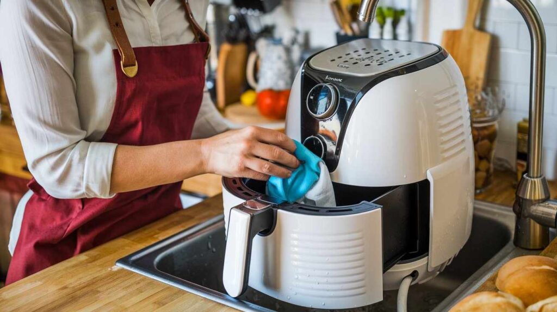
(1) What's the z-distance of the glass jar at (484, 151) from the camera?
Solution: It's roughly 178.9 cm from the lens.
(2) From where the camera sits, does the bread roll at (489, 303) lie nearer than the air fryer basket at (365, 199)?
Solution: yes
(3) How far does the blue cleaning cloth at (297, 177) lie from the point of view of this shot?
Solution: Depth: 132.1 cm.
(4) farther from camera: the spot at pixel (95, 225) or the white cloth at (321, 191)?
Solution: The spot at pixel (95, 225) is the more distant one.
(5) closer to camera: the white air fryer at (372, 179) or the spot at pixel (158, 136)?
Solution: That would be the white air fryer at (372, 179).
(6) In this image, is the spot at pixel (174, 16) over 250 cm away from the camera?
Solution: no
